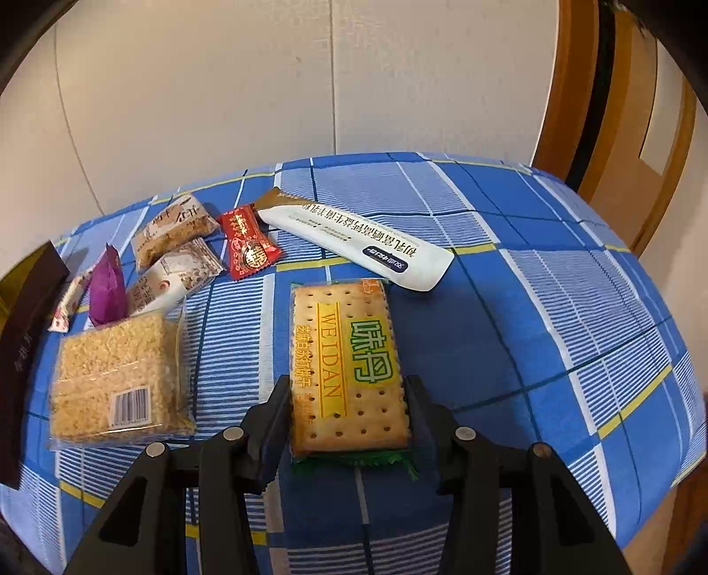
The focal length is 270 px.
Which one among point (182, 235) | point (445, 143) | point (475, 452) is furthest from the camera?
point (445, 143)

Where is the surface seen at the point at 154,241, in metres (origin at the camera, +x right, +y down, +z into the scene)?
(-0.157, -0.054, 0.173)

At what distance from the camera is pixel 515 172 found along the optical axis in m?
0.282

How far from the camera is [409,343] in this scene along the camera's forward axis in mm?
140

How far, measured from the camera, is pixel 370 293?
0.443 ft

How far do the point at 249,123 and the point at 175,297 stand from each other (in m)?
0.253

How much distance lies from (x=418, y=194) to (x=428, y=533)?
25.3 cm

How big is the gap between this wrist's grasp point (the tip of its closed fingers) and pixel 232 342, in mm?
70

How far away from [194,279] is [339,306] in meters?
0.104

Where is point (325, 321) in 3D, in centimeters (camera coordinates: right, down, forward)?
(-1.1, 0.6, 12.6)

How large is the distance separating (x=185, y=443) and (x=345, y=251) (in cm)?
14.7

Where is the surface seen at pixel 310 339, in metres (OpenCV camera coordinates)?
(-0.017, 0.014, 0.121)

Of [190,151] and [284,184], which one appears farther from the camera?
[190,151]

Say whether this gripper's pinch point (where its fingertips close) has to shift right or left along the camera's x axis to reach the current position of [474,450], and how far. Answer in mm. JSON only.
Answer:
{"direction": "right", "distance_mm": 35}

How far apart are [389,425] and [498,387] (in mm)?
66

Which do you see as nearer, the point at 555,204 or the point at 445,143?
the point at 555,204

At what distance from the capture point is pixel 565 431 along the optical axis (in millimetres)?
101

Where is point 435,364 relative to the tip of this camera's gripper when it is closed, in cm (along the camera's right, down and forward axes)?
(4.3, -0.8, 0.2)

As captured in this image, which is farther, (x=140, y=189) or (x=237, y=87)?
(x=140, y=189)

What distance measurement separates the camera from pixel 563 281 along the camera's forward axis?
0.166m

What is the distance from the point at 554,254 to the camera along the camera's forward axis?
0.186 metres

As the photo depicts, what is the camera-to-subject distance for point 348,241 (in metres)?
0.176

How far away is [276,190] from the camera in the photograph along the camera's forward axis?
0.228 m

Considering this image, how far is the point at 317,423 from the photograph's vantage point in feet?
0.322

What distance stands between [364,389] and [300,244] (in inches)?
4.80

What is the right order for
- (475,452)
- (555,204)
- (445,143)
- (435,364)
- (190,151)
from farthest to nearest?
(445,143)
(190,151)
(555,204)
(435,364)
(475,452)

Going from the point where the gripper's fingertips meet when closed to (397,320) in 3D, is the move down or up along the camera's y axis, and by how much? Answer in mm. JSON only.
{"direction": "up", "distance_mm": 30}
